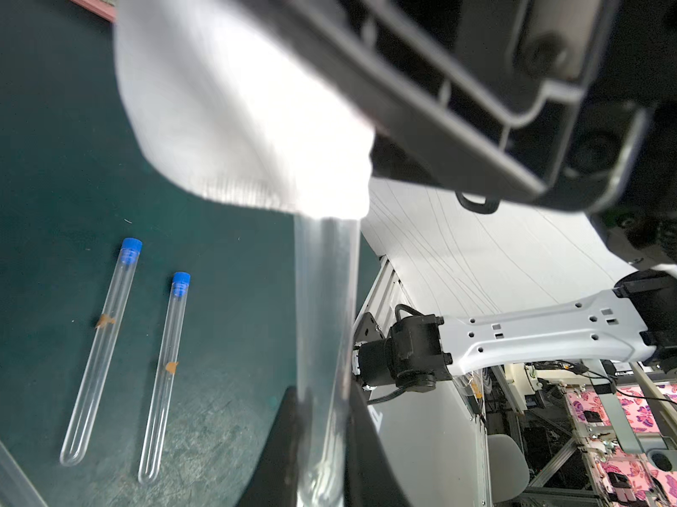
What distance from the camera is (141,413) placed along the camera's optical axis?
21.9 centimetres

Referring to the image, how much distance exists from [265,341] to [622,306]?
394mm

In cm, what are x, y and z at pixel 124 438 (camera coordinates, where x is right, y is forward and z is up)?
(-16.1, 20.6, -13.0)

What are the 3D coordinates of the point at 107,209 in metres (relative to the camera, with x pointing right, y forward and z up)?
(-0.213, 0.245, 0.038)

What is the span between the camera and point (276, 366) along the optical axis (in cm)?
34.0

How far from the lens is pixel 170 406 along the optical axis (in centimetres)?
23.8

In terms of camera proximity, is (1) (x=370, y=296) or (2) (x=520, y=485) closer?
(1) (x=370, y=296)

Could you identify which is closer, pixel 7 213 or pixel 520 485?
pixel 7 213

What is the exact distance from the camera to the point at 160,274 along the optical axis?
265mm

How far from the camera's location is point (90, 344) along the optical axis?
0.679 feet

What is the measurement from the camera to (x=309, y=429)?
0.245ft

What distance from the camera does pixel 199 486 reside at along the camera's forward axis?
236 mm

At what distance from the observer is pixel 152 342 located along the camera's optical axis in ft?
0.79

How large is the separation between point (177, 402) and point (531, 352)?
39.0 cm

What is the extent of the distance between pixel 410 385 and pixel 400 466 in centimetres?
16.5

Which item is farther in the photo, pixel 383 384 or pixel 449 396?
pixel 449 396

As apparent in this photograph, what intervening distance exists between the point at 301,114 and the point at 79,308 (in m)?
0.26

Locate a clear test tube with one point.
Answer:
(324, 329)
